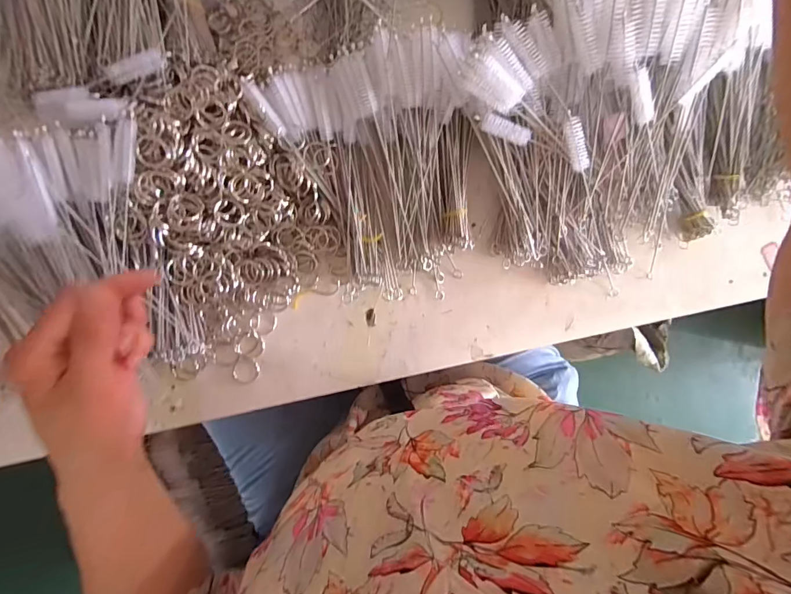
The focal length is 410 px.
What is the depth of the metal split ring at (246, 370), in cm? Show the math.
Opposite edges: (232, 370), (260, 370)
Physical size ≈ 2.8 cm
Size in pixels = 260 − 232 = 28 px
Distance = focal length × physical size / size in pixels = 410 × 2.8 / 28 = 41.0 cm
